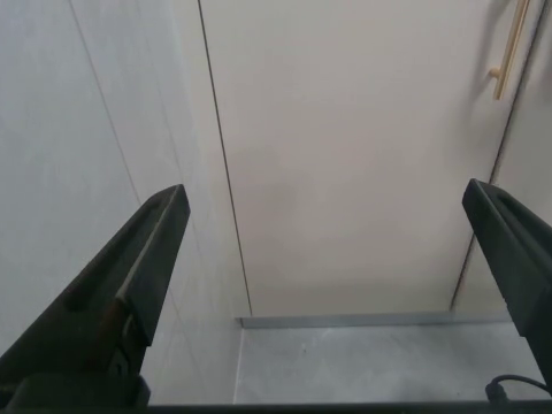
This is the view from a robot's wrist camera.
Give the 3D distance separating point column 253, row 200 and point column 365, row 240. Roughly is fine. About 8 inches.
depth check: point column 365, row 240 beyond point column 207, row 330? Yep.
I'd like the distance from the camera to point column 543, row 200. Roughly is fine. The camera is 23 inches from point column 543, row 200.
